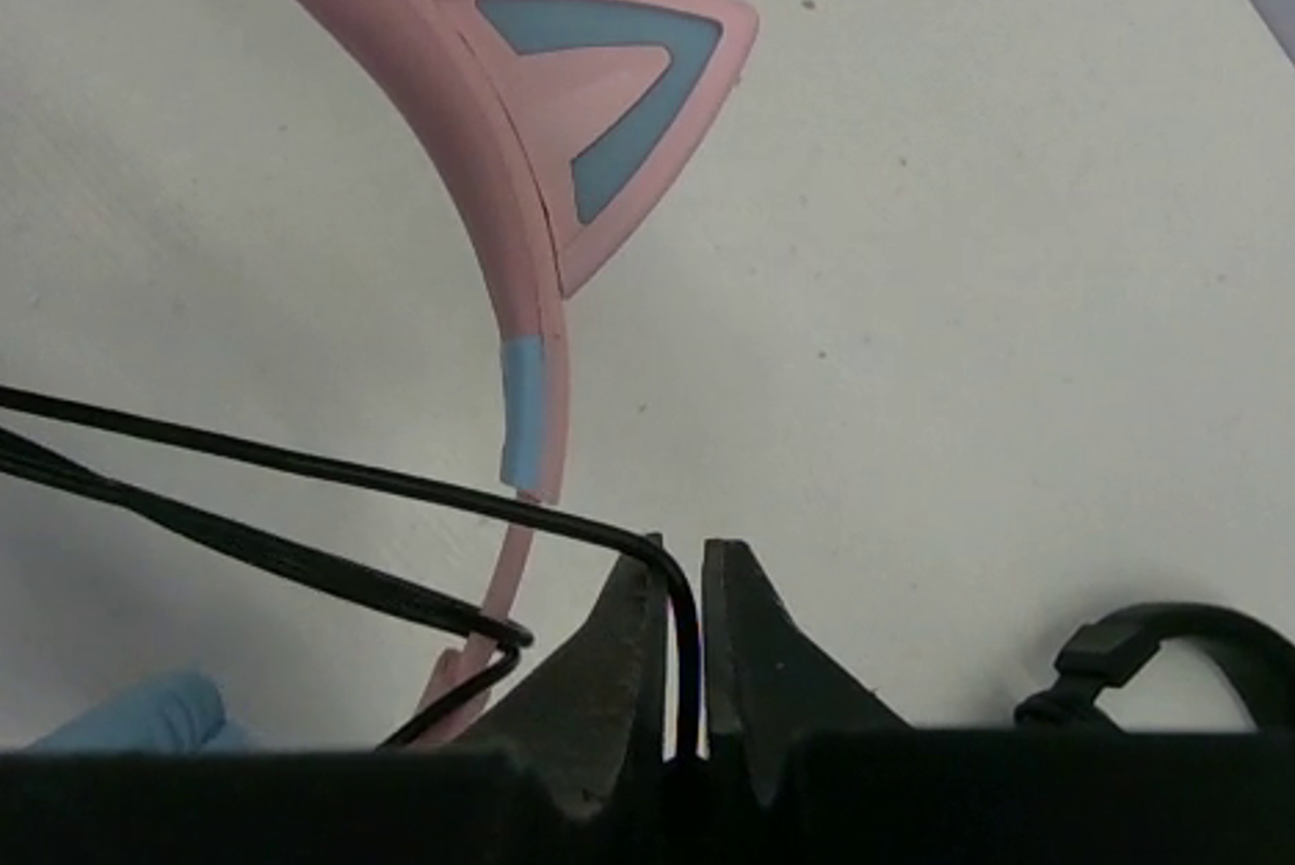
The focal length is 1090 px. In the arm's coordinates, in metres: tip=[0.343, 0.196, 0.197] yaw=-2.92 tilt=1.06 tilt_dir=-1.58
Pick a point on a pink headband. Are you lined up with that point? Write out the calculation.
Pink headband: pixel (559, 89)
Where the gripper would land if lowered vertically: (435, 569)
Error right in the picture ≈ -0.017 m, after correcting for the viewing angle (in raw pixels, the point is right of the landing spot)
Error up in the picture ≈ 0.067 m
Picture right, in the arm's axes = (cos(yaw), sin(yaw)) = (cos(-2.92), sin(-2.92)) = (-0.976, -0.220)
Picture up, in the arm's axes = (-sin(yaw), cos(yaw)) = (0.220, -0.976)
Move = error right × picture right + error up × picture up = -0.017 × (-0.976, -0.220) + 0.067 × (0.220, -0.976) = (0.031, -0.062) m
Target = tip + move = (0.343, 0.196) + (0.031, -0.062) = (0.374, 0.134) m
Length of the move = √(0.031² + (-0.062)²) = 0.069 m
Lined up (within 0.02 m)? 0.069 ≥ 0.02, so no
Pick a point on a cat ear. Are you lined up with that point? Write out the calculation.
Cat ear: pixel (614, 67)
Where the gripper would land if lowered vertically: (435, 569)
Error right in the picture ≈ -0.010 m, after correcting for the viewing angle (in raw pixels, the point is right of the landing spot)
Error up in the picture ≈ 0.071 m
Picture right, in the arm's axes = (cos(yaw), sin(yaw)) = (cos(-2.92), sin(-2.92)) = (-0.976, -0.220)
Picture up, in the arm's axes = (-sin(yaw), cos(yaw)) = (0.220, -0.976)
Move = error right × picture right + error up × picture up = -0.010 × (-0.976, -0.220) + 0.071 × (0.220, -0.976) = (0.025, -0.067) m
Target = tip + move = (0.343, 0.196) + (0.025, -0.067) = (0.368, 0.129) m
Length of the move = √(0.025² + (-0.067)²) = 0.072 m
Lined up (within 0.02 m)? 0.072 ≥ 0.02, so no
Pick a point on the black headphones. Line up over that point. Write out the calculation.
Black headphones: pixel (1282, 689)
Where the gripper would land if lowered vertically: (435, 569)
Error right in the picture ≈ 0.325 m
Error up in the picture ≈ -0.050 m
Picture right, in the arm's axes = (cos(yaw), sin(yaw)) = (cos(-2.92), sin(-2.92)) = (-0.976, -0.220)
Picture up, in the arm's axes = (-sin(yaw), cos(yaw)) = (0.220, -0.976)
Move = error right × picture right + error up × picture up = 0.325 × (-0.976, -0.220) + (-0.050) × (0.220, -0.976) = (-0.328, -0.023) m
Target = tip + move = (0.343, 0.196) + (-0.328, -0.023) = (0.015, 0.173) m
Length of the move = √((-0.328)² + (-0.023)²) = 0.329 m
Lined up before moving (within 0.02 m)? 0.329 ≥ 0.02, so no
